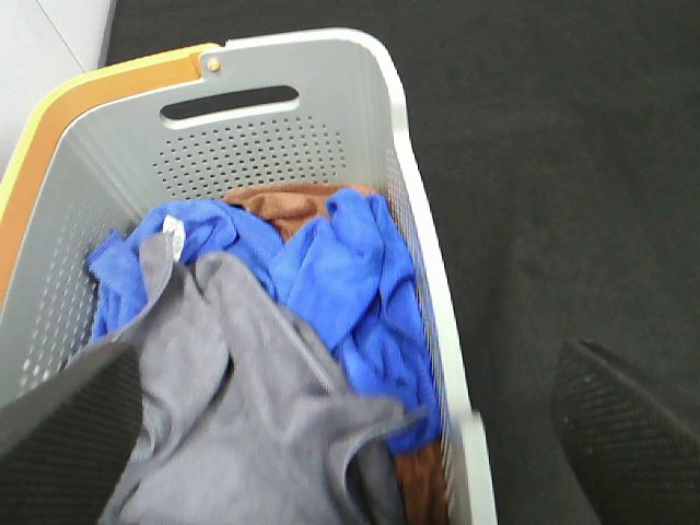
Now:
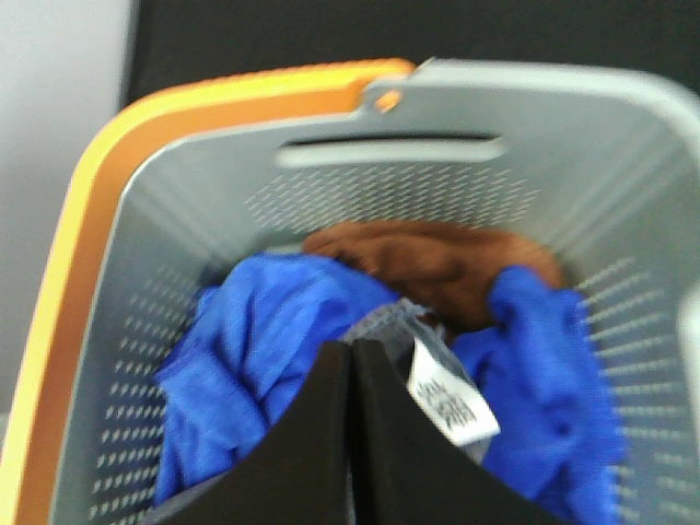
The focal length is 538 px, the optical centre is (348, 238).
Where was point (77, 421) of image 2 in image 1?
[28, 254]
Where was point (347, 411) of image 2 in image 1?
on the gripper
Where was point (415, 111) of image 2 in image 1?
[233, 71]
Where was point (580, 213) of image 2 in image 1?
[367, 141]
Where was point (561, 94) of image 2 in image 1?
[305, 45]
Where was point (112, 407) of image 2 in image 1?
[54, 265]
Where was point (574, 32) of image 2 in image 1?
hidden
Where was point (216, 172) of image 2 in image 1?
[125, 136]
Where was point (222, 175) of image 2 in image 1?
[131, 139]
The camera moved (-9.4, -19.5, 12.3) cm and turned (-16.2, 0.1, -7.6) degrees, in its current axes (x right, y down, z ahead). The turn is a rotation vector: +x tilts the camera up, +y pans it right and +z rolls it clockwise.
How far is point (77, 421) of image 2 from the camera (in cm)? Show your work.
Match in image 1: (28, 254)
Lens distortion: small
Without the rotation = (28, 254) rotated by (16.2, -0.1, 7.6) degrees = (24, 54)
Parallax in y = 54 − 421 = -367 px
Pixels from centre = 54 − 238 = -184 px
Depth = (focal length × move down − pixels from centre × move ahead) / parallax = (538 × (-19.5) − (-184) × 12.3) / (-367) = (-10491 − (-2263.2)) / (-367) = -8227.8 / (-367) = 22.4 cm
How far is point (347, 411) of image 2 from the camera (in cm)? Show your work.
Match in image 1: it moves with the camera, so can't triangulate
Depth ≈ 9.3 cm
